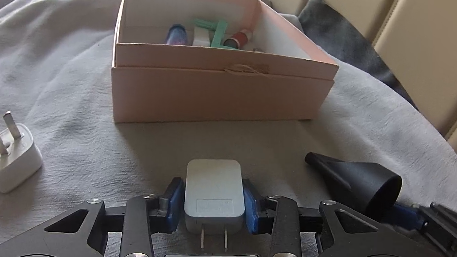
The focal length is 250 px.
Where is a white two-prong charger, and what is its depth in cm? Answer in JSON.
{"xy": [214, 193], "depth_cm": 12.7}
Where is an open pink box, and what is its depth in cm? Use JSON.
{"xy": [220, 92], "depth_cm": 19.6}
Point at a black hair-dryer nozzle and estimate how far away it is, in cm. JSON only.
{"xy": [357, 180], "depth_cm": 15.1}
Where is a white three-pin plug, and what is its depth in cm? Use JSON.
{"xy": [10, 161], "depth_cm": 11.9}
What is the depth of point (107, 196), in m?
0.142
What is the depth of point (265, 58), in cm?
18.6
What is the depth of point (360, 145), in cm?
23.4
